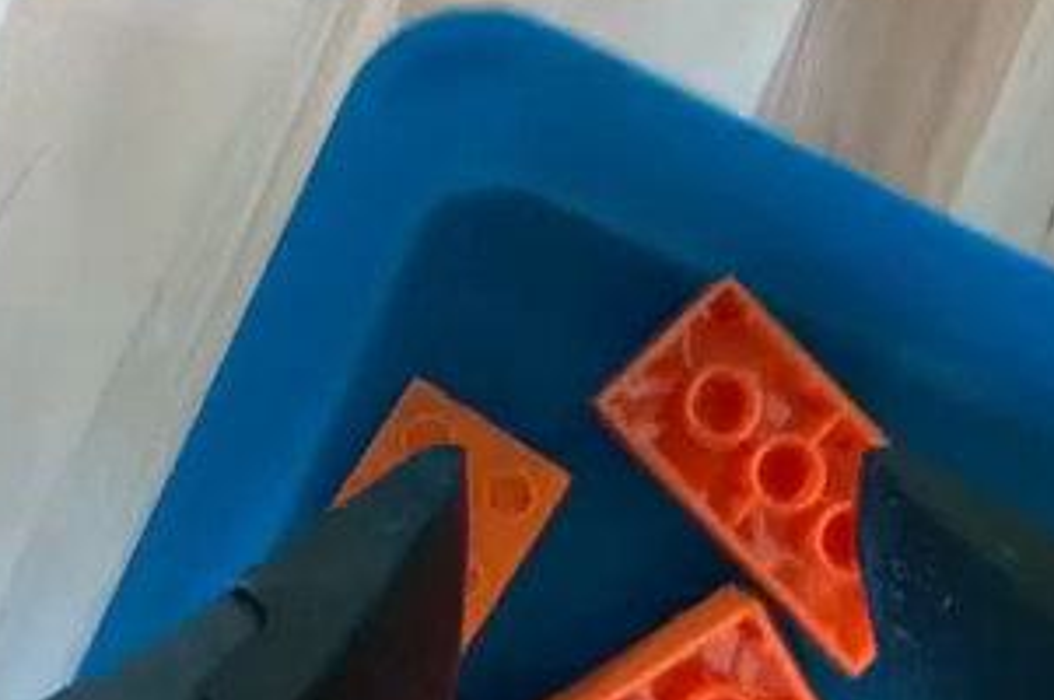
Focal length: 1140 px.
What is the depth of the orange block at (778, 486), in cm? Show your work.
True size ~ 3.2 cm
Endpoints: (723, 540), (856, 411)
Apparent size = sqrt((856 - 723)**2 + (540 - 411)**2) = 185 px
Distance = focal length * true size / apparent size = 1140 * 3.2 / 185 = 19.7 cm
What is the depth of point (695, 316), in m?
0.199
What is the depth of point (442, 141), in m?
0.181
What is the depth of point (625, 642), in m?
0.206
